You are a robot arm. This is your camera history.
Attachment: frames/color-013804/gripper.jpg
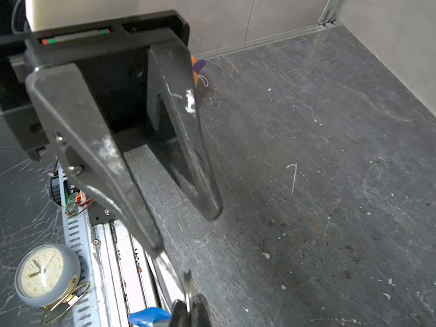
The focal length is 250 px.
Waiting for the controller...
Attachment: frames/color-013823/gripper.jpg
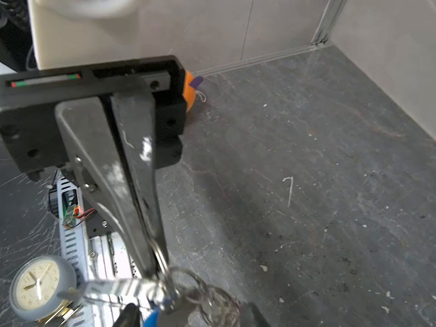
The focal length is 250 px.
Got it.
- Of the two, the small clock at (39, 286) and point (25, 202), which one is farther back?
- point (25, 202)
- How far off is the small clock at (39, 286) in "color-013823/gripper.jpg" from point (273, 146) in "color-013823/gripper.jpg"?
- ~50.6 cm
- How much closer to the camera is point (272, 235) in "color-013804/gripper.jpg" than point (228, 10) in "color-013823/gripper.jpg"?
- 22.4 cm
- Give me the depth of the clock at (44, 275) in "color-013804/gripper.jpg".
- ~34.2 cm
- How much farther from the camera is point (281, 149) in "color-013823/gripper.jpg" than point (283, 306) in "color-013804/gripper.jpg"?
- 18.1 cm
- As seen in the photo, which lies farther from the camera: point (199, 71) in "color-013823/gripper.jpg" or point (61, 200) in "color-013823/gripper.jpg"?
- point (199, 71) in "color-013823/gripper.jpg"
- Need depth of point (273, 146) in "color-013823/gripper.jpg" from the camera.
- ~58.9 cm
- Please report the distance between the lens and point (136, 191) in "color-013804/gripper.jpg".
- ~9.6 cm
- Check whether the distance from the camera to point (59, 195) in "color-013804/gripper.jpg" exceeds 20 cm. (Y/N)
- Y
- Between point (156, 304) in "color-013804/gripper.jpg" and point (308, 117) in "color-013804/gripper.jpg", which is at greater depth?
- point (308, 117) in "color-013804/gripper.jpg"
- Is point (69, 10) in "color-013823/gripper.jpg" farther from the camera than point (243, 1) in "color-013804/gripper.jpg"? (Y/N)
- N
